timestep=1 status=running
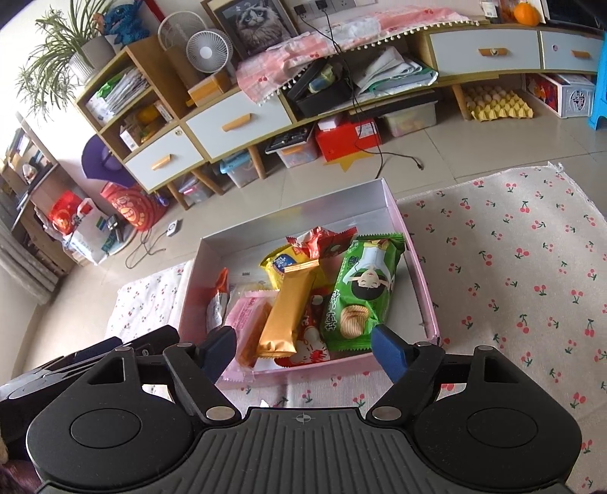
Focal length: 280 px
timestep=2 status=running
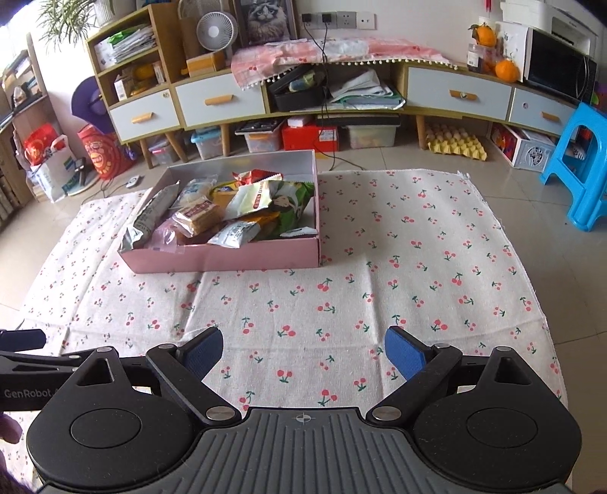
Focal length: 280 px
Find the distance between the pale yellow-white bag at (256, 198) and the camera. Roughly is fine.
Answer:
approx. 32 centimetres
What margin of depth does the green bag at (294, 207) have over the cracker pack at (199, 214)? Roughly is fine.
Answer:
approx. 4 centimetres
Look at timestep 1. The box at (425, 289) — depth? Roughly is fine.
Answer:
approx. 21 centimetres
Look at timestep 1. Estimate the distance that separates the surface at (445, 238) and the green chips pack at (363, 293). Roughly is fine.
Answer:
approx. 13 centimetres
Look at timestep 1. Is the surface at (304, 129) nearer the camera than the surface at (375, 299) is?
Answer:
nope
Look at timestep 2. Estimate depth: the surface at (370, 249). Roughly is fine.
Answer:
approx. 33 centimetres
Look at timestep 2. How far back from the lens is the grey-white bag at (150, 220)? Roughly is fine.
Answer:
approx. 31 centimetres
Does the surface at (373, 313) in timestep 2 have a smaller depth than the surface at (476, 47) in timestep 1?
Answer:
yep
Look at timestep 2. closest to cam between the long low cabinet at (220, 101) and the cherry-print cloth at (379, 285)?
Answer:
the cherry-print cloth
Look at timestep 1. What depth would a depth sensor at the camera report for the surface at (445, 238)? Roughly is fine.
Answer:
approx. 28 centimetres
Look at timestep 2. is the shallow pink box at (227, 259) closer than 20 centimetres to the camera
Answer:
nope
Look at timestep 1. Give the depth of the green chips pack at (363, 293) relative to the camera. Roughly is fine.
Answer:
approx. 23 centimetres
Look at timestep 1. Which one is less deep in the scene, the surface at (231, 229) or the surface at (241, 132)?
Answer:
the surface at (231, 229)
